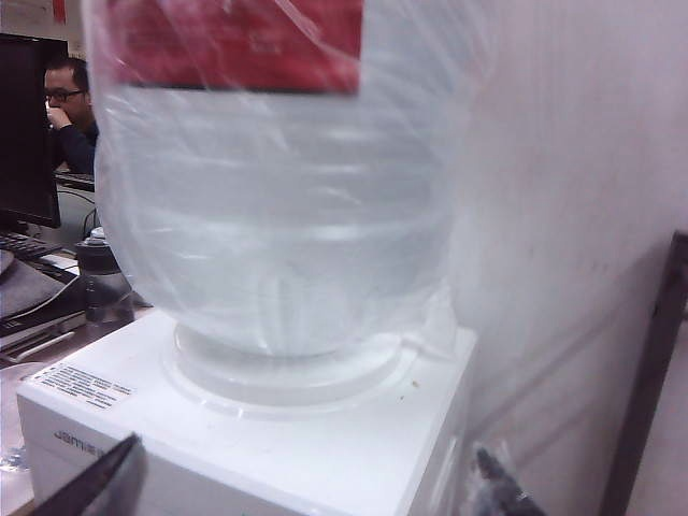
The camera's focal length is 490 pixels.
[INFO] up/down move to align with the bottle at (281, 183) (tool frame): 2.4 centimetres down.
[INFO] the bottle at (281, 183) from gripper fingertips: 19.0 centimetres.
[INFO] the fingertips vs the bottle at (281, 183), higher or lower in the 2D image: Lower.
